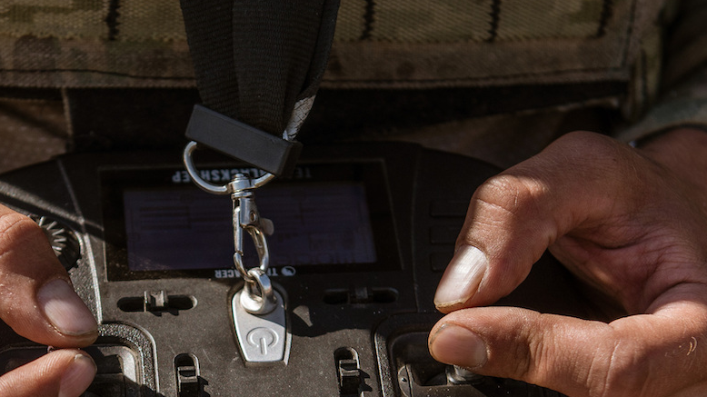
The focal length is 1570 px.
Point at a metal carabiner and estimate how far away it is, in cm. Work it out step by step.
Pixel: (243, 229)
Opposite edges: (194, 142), (268, 312)
Size in the image = √((268 - 194)² + (312 - 142)²) = 185 px
True size ≈ 4.6 cm
Depth = focal length · true size / size in the image = 1570 · 4.6 / 185 = 39.0 cm
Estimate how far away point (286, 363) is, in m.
0.381
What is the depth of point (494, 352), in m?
0.355
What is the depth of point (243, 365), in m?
0.381
